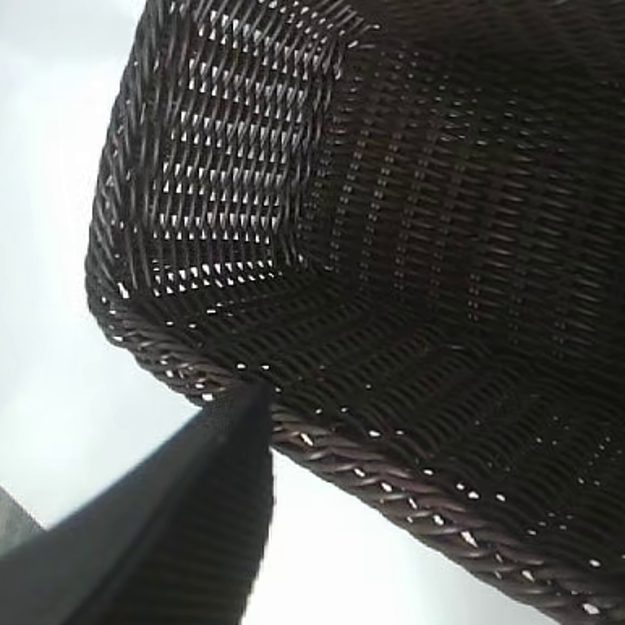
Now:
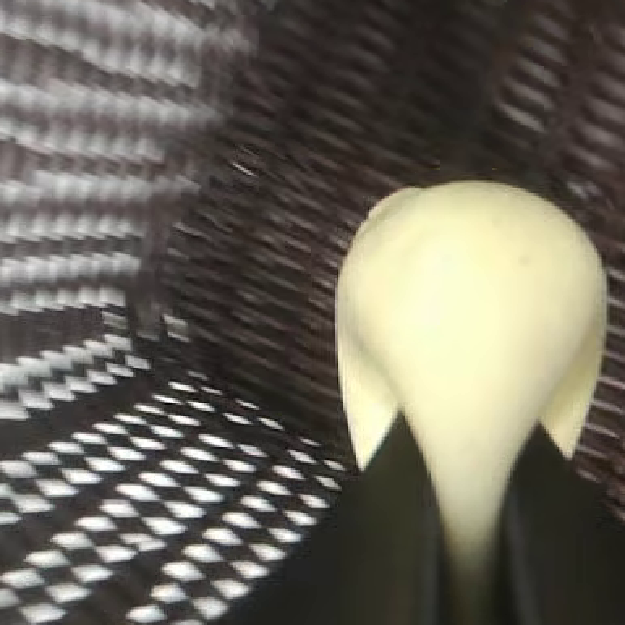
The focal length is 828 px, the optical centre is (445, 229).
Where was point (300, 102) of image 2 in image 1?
[356, 125]
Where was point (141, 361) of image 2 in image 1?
[282, 273]
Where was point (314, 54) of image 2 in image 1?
[362, 99]
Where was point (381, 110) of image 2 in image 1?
[396, 121]
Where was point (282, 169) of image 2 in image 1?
[348, 161]
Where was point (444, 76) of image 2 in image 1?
[426, 98]
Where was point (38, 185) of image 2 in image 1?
[225, 170]
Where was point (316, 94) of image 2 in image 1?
[364, 119]
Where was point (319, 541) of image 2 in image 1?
on the gripper
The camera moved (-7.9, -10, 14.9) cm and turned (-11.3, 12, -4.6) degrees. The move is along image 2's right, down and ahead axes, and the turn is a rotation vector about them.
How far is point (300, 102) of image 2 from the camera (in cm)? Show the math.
Same point in image 1: (356, 125)
Lens distortion: small
Corrected for the turn = (356, 125) rotated by (11.3, -12, 4.6) degrees = (181, -72)
Parallax in y = -72 - 102 = -174 px
Pixels from centre = -72 - 229 = -301 px
Depth = (focal length * move down - pixels from centre * move ahead) / parallax = (828 * (-10) - (-301) * 14.9) / (-174) = (-8280 - (-4484.9)) / (-174) = -3795.1 / (-174) = 21.8 cm
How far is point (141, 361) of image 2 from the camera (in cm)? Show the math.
Same point in image 1: (282, 273)
Lens distortion: small
Corrected for the turn = (282, 273) rotated by (11.3, -12, 4.6) degrees = (91, 84)
Parallax in y = 84 - 361 = -277 px
Pixels from centre = 84 - 229 = -145 px
Depth = (focal length * move down - pixels from centre * move ahead) / parallax = (828 * (-10) - (-145) * 14.9) / (-277) = (-8280 - (-2160.5)) / (-277) = -6119.5 / (-277) = 22.1 cm
